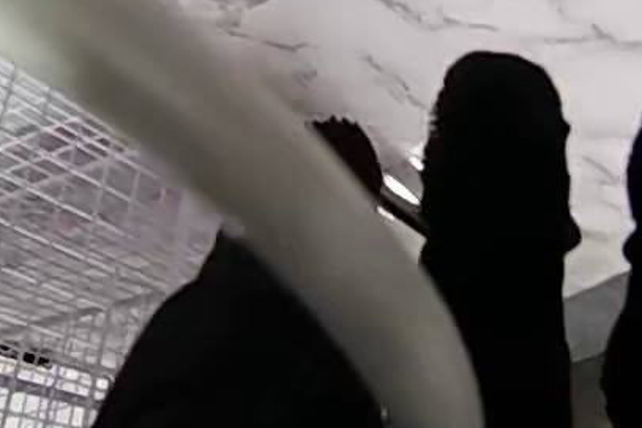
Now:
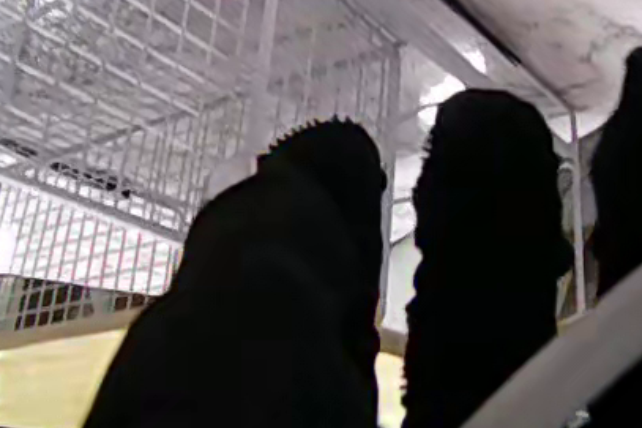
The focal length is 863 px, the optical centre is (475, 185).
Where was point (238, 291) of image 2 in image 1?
on the gripper
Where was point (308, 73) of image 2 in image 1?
hidden
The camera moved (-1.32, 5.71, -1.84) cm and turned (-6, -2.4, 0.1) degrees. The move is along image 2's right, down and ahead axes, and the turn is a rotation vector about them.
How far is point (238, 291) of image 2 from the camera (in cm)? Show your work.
Same point in image 1: it moves with the camera, so can't triangulate
Estimated depth ≈ 7.7 cm
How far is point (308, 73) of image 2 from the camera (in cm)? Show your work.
Same point in image 1: hidden, so can't triangulate
Estimated depth ≈ 42.9 cm
